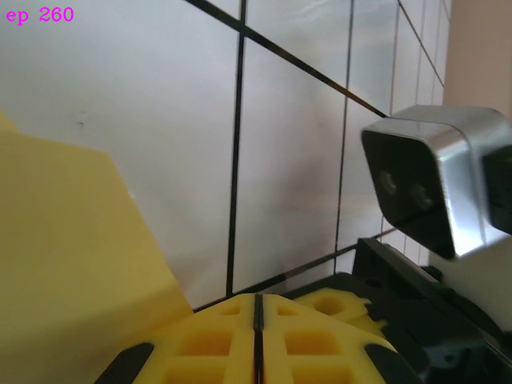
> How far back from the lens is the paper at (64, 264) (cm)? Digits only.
6.2
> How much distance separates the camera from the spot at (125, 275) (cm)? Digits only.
7.3
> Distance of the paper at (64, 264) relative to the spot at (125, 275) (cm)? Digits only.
1.4
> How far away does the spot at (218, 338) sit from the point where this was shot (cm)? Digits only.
7.2
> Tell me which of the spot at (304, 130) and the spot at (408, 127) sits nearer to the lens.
spot at (408, 127)
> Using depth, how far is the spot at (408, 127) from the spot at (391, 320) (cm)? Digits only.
6.3
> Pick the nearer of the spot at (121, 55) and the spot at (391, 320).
spot at (121, 55)
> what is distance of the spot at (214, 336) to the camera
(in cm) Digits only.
7.2
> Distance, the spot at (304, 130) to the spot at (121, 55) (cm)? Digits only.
9.7
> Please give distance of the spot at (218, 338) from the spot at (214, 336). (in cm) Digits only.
0.1
